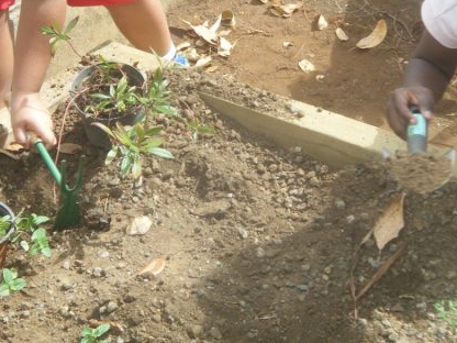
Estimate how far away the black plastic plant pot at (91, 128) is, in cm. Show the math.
Edge pixels: (105, 62), (105, 150)
Physical size ≈ 26.4 cm
Apparent size = 150 - 62 = 88 px
Focal length ≈ 1000 px
Distance from the camera = focal length × physical size / apparent size = 1000 × 26.4 / 88 = 300.0 cm
